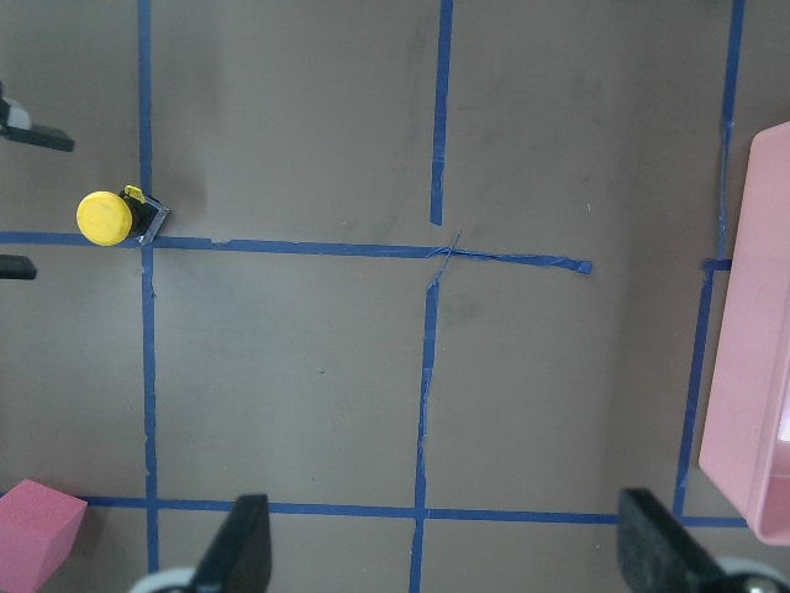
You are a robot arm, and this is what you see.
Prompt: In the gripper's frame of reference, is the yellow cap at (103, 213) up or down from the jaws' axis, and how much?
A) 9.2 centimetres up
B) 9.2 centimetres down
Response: A

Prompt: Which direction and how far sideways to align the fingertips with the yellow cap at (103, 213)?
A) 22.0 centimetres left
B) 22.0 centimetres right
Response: A

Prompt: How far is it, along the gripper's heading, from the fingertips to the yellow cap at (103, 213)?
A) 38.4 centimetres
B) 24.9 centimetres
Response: B

